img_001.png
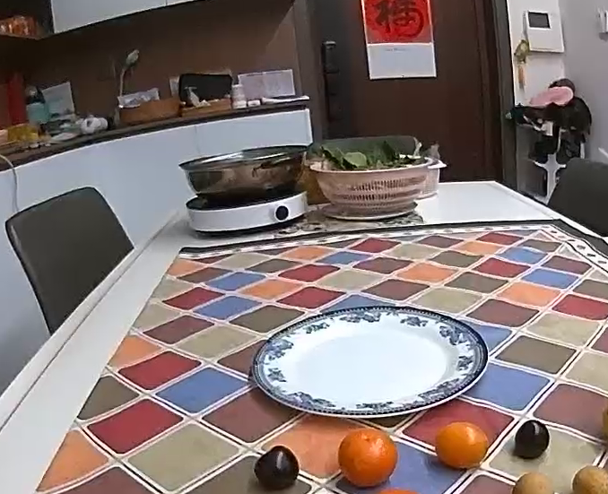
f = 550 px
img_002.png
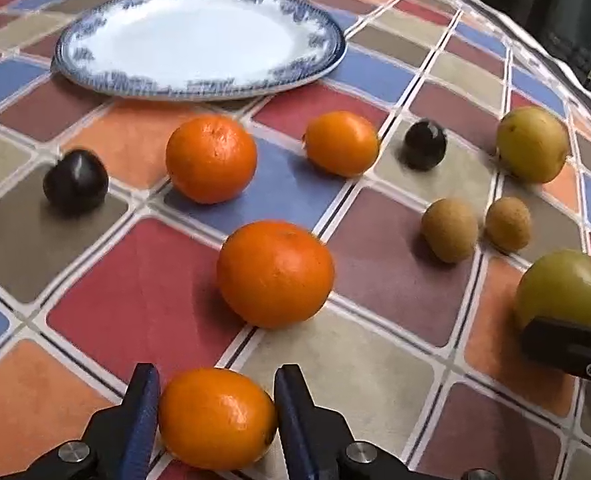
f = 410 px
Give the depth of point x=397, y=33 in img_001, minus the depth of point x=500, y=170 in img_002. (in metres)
2.32 m
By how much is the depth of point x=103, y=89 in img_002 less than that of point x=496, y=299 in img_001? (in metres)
0.42 m
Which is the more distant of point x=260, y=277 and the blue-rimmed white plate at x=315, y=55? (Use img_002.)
The blue-rimmed white plate at x=315, y=55
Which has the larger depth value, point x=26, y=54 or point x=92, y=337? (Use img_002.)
Point x=26, y=54
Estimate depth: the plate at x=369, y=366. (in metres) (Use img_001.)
About 0.50 m
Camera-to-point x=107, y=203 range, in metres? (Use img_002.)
About 0.18 m
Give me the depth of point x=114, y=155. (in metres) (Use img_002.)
About 0.20 m
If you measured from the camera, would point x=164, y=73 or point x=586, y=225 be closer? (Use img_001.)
Point x=586, y=225
